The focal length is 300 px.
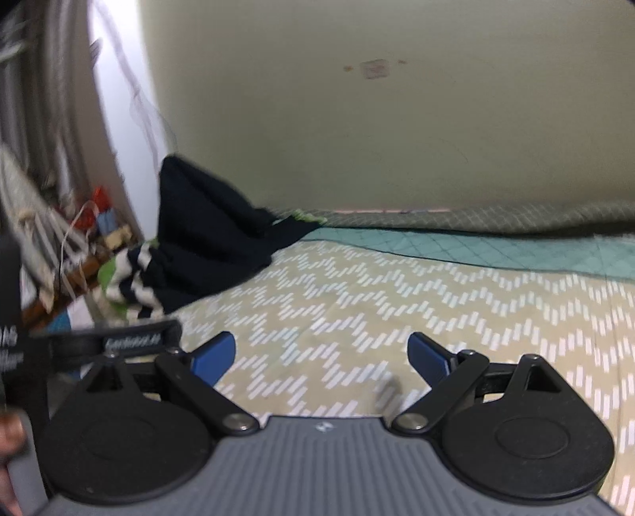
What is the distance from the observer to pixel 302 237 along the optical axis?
0.49 meters

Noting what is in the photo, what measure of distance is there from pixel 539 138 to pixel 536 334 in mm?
244

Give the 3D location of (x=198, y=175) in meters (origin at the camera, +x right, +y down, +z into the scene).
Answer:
(-0.159, -0.113, 0.332)

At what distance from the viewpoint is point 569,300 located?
0.20 metres

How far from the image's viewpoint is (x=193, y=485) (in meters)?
0.04

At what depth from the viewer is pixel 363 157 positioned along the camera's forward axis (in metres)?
0.46

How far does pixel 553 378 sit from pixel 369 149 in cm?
44.0

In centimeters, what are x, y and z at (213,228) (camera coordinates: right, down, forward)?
(-13.8, -4.5, 34.2)

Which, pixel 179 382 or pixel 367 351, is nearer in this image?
pixel 179 382

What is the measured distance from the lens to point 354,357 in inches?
8.10

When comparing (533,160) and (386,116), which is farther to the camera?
(386,116)

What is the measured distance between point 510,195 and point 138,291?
487mm

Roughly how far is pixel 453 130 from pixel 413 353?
0.34 m

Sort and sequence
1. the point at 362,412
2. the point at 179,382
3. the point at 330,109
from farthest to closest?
the point at 330,109 → the point at 362,412 → the point at 179,382

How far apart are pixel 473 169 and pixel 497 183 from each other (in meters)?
0.04

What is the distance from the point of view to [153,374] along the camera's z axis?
0.08m

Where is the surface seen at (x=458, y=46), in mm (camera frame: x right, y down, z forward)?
(174, -288, 278)

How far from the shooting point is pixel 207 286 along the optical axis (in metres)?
0.33

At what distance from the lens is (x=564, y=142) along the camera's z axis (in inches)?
9.55

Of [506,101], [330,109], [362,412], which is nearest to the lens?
[362,412]

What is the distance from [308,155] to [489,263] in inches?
15.17

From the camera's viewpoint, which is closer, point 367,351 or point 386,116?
point 367,351

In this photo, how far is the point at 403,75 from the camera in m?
0.35
